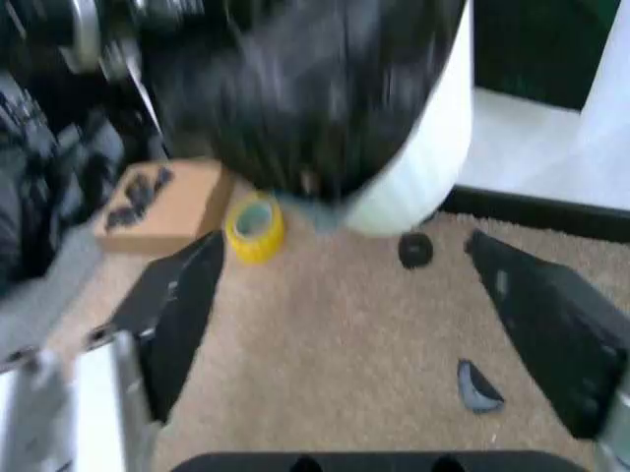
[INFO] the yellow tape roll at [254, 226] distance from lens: 732 mm.
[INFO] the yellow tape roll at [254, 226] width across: 123 mm.
